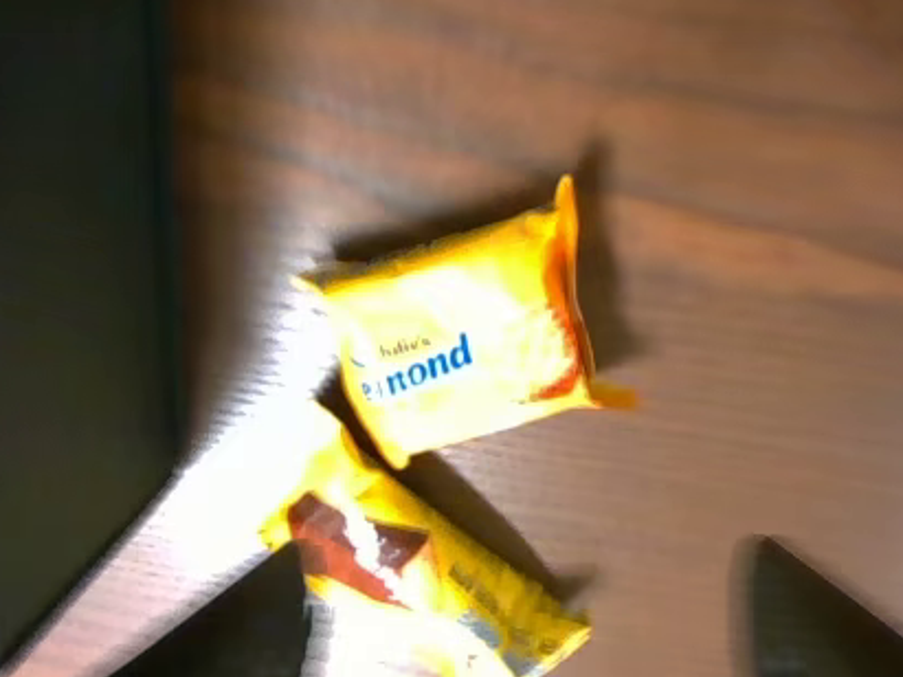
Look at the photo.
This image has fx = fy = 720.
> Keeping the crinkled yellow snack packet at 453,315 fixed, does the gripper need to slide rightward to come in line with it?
Nope
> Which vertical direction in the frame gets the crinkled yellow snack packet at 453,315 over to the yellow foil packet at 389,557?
down
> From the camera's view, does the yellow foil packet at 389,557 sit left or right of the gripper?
left
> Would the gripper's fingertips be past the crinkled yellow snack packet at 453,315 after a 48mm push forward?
Nope
